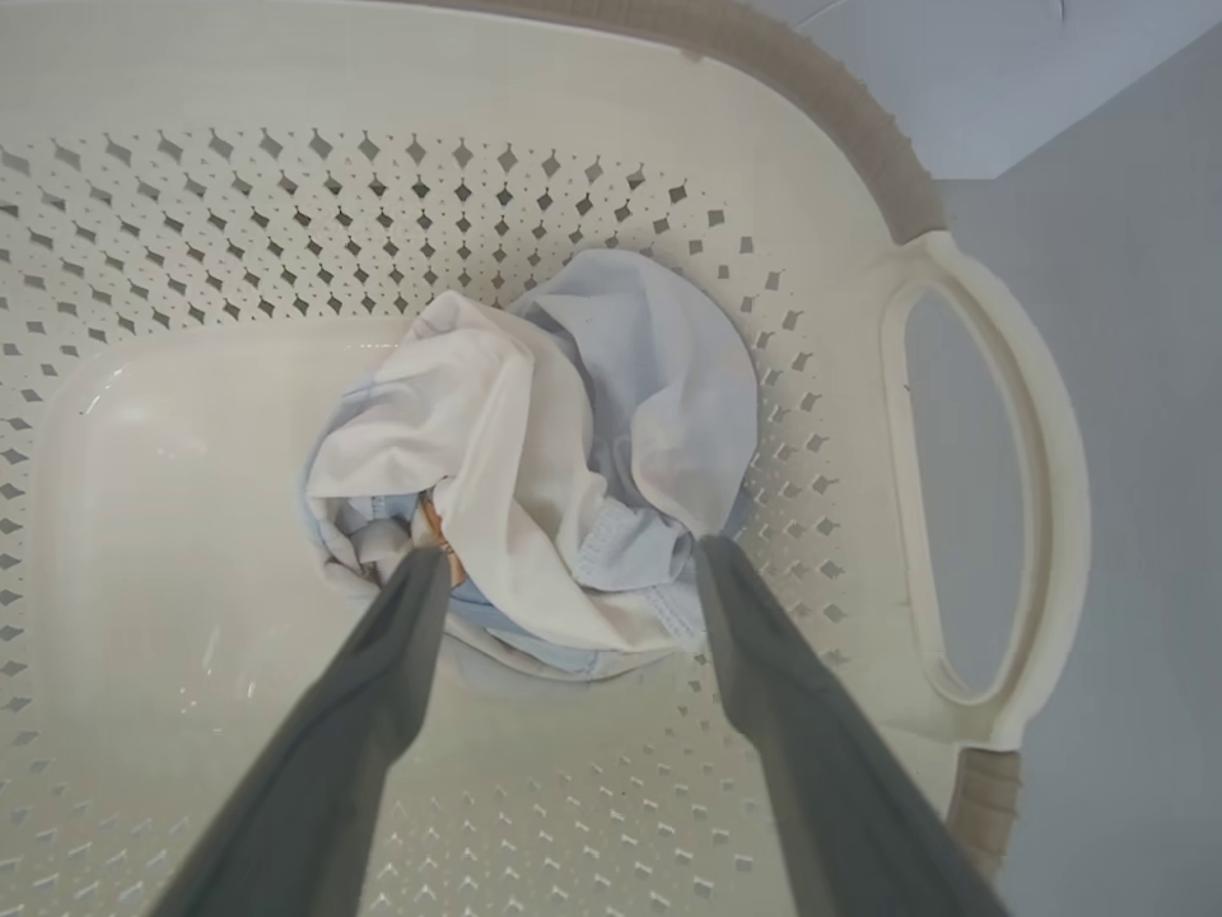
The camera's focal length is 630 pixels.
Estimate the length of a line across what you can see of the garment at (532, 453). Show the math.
True span: about 13.6 cm
Edge pixels: (481, 649), (586, 254)
Span in pixels = sqrt((586 - 481)^2 + (649 - 254)^2) = 409 px
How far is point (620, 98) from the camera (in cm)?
14.5
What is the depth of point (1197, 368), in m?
0.312
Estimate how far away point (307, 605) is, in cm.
23.9
